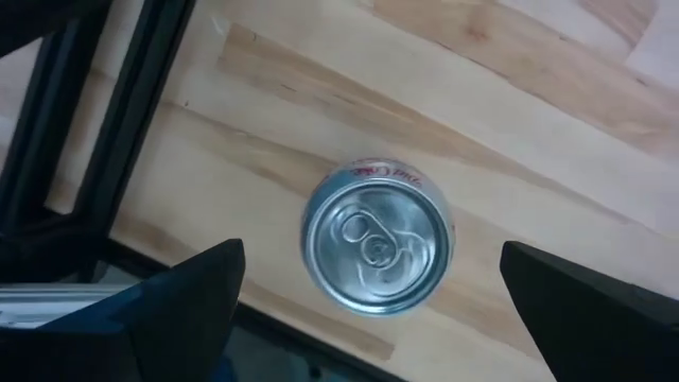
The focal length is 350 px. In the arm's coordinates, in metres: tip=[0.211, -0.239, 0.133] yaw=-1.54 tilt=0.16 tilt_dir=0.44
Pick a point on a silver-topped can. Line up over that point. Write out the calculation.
Silver-topped can: at (378, 236)
Going straight down, the gripper lands at: (373, 235)
Offset right in the image ≈ 0.002 m
Offset up in the image ≈ 0.000 m
Image right, in the arm's axes = (cos(yaw), sin(yaw)) = (cos(-1.54), sin(-1.54)) = (0.031, -1.000)
Image up, in the arm's axes = (-sin(yaw), cos(yaw)) = (1.000, 0.031)
Move = offset right × image right + offset up × image up = 0.002 × (0.031, -1.000) + 0.000 × (1.000, 0.031) = (0.000, -0.002) m
Goal = tip + move = (0.211, -0.239) + (0.000, -0.002) = (0.211, -0.241) m
Length of the move = √(0.000² + (-0.002)²) = 0.002 m
Lined up before moving (within 0.02 m)? 0.002 < 0.02, so yes
